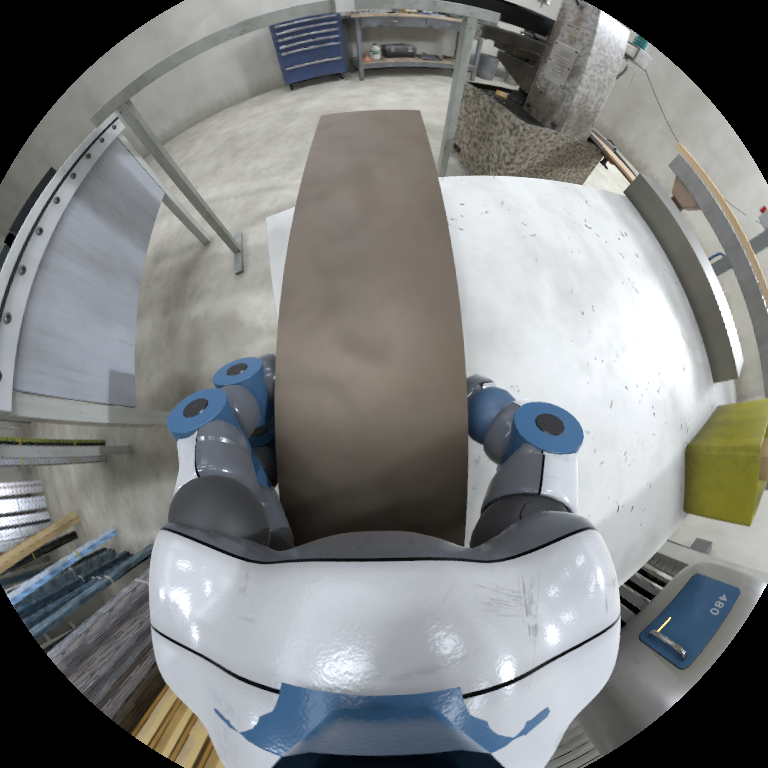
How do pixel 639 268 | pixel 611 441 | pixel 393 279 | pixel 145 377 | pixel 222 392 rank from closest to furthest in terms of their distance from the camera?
pixel 222 392, pixel 393 279, pixel 611 441, pixel 639 268, pixel 145 377

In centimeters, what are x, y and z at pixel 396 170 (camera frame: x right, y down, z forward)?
(0.6, -10.8, 10.1)

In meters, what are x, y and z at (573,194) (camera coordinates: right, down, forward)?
(0.240, -0.240, 0.205)

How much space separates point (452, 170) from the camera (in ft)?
3.652

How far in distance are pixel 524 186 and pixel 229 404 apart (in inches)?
13.18

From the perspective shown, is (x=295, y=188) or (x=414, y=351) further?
(x=295, y=188)

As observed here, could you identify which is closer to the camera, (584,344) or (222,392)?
(222,392)

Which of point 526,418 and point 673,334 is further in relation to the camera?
point 673,334

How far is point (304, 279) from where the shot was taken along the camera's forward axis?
9.5 centimetres

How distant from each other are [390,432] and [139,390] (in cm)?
157.3

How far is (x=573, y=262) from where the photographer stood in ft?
0.619

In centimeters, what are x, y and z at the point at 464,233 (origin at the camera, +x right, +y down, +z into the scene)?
(6.9, -13.0, 19.2)

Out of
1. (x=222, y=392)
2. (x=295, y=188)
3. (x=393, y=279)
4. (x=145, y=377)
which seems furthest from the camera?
(x=295, y=188)

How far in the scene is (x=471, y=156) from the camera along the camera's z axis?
3.238 ft

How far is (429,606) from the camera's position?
0.023m

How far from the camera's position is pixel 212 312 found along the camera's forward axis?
1004 millimetres

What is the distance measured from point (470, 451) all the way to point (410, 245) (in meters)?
0.134

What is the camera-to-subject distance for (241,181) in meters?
1.140

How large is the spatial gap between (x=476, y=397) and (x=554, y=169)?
1.525 meters

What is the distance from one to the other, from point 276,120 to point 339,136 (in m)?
2.583

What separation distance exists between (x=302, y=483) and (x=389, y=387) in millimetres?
47

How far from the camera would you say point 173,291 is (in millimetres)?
1032

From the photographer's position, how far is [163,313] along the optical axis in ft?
3.332
